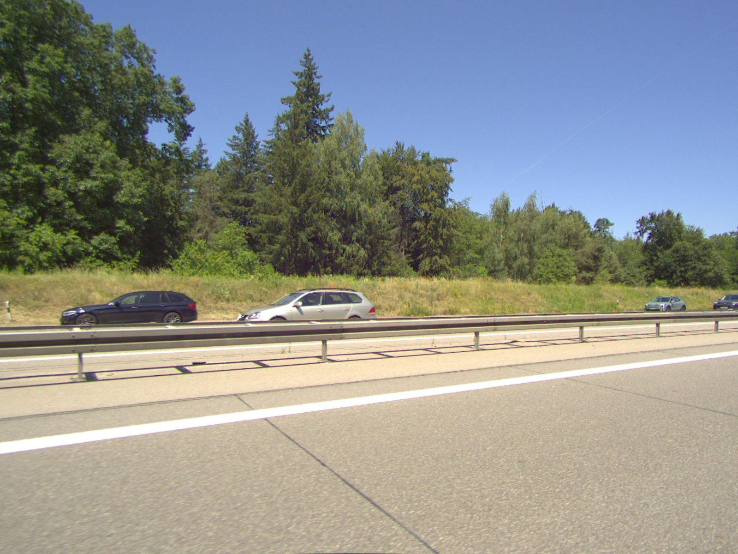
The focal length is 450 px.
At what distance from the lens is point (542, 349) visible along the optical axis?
1018 cm

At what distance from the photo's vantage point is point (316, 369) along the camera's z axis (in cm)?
727

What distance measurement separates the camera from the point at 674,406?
5652 mm

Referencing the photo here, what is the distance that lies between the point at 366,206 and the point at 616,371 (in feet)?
139

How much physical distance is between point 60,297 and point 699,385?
1048 inches

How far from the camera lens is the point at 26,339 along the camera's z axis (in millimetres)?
5890

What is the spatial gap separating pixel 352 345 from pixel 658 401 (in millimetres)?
5901

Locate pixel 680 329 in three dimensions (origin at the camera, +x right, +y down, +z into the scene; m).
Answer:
(10.45, 1.69, 15.65)

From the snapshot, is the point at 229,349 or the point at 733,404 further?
the point at 229,349

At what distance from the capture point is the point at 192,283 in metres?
27.6

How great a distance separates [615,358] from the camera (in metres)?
9.26

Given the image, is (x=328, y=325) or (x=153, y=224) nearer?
(x=328, y=325)

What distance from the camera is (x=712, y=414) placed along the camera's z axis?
540cm

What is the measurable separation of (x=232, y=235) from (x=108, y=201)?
17.9 meters

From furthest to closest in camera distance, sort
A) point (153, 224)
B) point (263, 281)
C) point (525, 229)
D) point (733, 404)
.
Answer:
point (525, 229), point (153, 224), point (263, 281), point (733, 404)

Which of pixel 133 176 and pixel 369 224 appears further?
pixel 369 224

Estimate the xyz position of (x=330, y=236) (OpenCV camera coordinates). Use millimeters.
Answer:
(-4274, -4260, 49715)

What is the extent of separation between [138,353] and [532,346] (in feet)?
27.7

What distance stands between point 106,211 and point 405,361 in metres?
33.2

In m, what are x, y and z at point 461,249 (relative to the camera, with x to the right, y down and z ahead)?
(13.28, -3.77, 65.50)

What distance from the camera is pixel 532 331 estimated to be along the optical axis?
46.5 ft

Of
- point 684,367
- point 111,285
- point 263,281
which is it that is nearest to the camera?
point 684,367

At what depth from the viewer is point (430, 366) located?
7808mm
